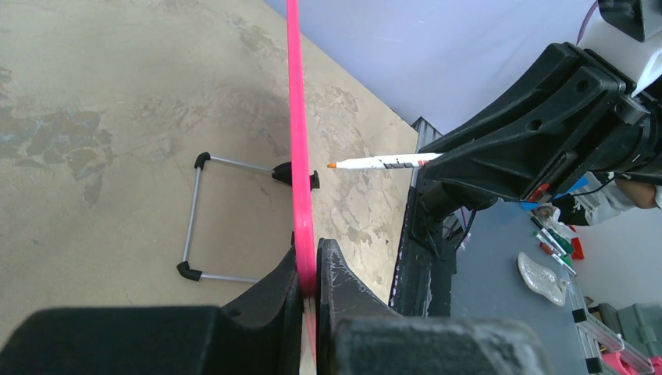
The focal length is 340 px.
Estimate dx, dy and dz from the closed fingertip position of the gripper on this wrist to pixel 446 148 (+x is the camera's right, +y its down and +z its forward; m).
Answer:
(0.093, -0.057, 0.111)

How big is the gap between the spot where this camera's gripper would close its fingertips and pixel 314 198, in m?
0.352

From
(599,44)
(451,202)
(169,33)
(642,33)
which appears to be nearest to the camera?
(642,33)

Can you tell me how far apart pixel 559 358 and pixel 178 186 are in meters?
0.767

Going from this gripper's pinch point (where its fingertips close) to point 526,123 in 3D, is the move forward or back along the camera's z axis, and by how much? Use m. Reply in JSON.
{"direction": "forward", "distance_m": 0.076}

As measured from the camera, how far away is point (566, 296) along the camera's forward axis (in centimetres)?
82.7

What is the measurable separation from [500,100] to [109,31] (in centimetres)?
48.0

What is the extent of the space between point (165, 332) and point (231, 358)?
1.6cm

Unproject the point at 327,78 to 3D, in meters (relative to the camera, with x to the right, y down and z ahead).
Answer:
(-0.018, -0.234, 0.700)

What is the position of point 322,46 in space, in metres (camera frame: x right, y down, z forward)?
(-0.031, -0.344, 0.797)

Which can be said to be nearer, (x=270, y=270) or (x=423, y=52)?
(x=270, y=270)

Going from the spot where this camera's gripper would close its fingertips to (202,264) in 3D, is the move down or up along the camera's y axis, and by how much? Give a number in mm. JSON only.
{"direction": "down", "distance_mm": 52}

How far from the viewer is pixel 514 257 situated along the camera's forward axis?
779 mm

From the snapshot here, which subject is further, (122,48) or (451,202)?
(451,202)

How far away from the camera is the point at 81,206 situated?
0.311 m

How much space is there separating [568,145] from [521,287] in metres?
0.609

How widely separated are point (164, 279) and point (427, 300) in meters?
0.373

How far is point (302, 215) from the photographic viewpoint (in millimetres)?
114

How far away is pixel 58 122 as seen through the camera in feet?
1.108

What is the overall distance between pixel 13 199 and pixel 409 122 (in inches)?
30.31

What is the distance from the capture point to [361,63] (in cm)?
80.0

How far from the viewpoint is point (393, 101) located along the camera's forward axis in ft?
2.760

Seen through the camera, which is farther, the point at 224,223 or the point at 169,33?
the point at 169,33

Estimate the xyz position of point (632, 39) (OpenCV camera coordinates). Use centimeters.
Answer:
(17.9, -9.1, 20.0)

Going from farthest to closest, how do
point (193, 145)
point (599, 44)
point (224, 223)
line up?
point (193, 145) → point (224, 223) → point (599, 44)

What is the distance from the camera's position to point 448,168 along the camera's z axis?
0.822 feet

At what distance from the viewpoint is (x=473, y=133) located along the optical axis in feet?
0.825
